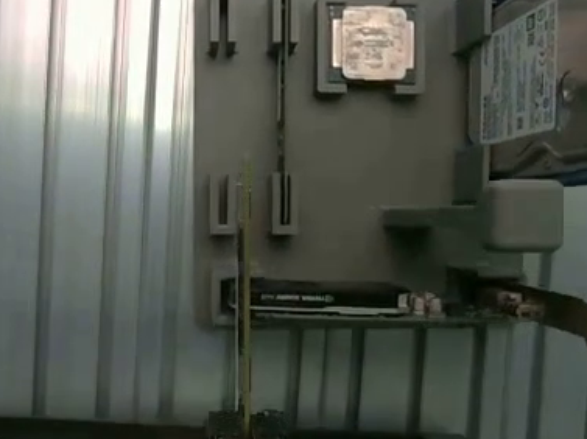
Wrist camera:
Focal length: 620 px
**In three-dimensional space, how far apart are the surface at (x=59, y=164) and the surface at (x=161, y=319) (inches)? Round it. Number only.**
4

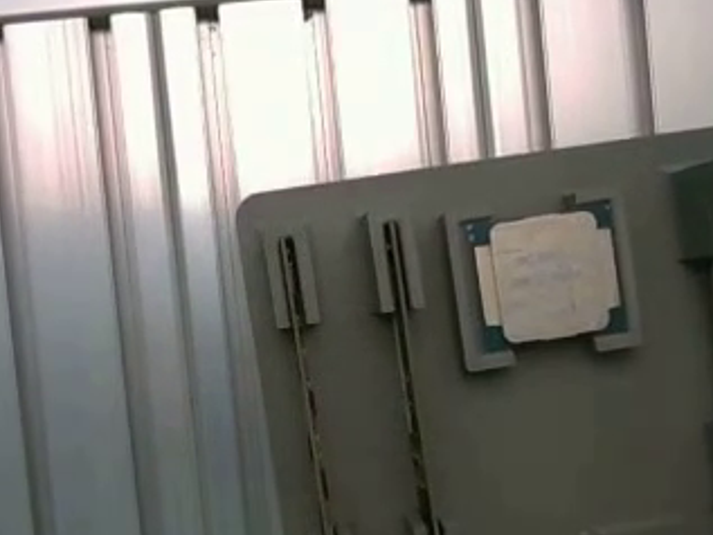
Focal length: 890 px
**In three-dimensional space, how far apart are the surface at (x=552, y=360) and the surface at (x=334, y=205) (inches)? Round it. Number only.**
4

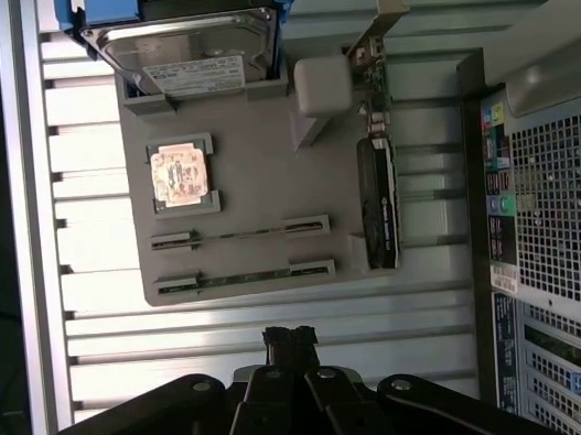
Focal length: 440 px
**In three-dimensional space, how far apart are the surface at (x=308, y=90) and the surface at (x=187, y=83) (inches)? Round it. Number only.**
5

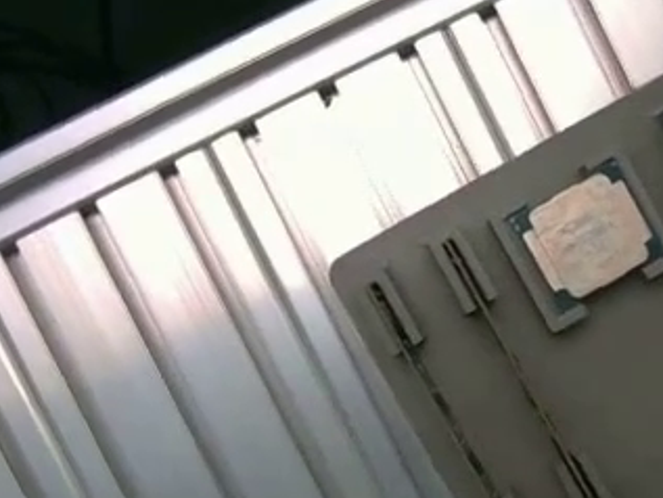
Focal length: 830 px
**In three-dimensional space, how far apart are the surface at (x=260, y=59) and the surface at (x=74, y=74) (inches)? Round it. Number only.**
38

